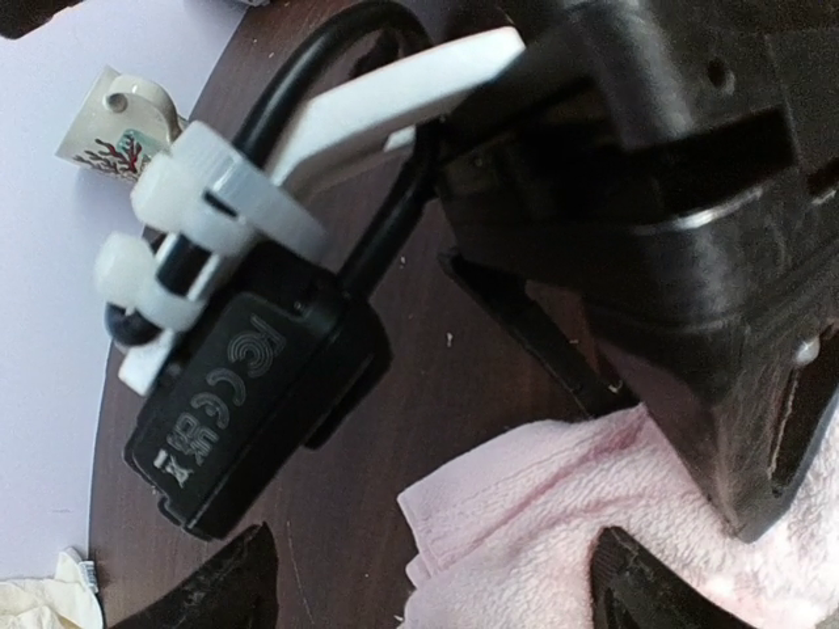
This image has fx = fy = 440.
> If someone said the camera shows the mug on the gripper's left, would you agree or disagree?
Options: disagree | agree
agree
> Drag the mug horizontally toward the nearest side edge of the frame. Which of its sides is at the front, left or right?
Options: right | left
left
